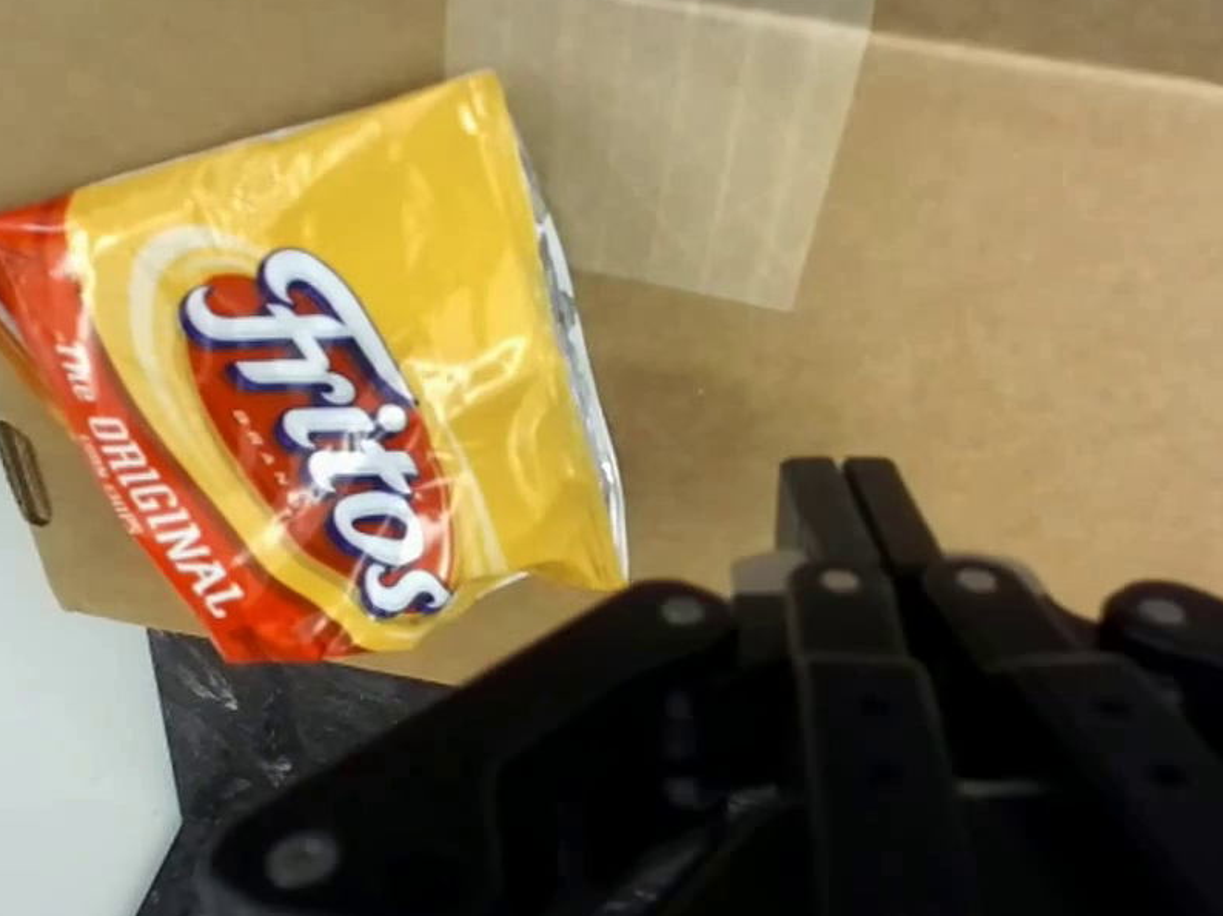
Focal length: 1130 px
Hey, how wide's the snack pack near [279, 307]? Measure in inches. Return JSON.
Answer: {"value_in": 4.4}
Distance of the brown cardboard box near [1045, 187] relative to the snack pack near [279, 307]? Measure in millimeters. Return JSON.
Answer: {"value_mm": 149}
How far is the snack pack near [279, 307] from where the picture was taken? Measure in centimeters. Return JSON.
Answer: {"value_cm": 22.5}
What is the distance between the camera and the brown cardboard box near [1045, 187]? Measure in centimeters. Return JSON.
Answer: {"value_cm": 20.9}
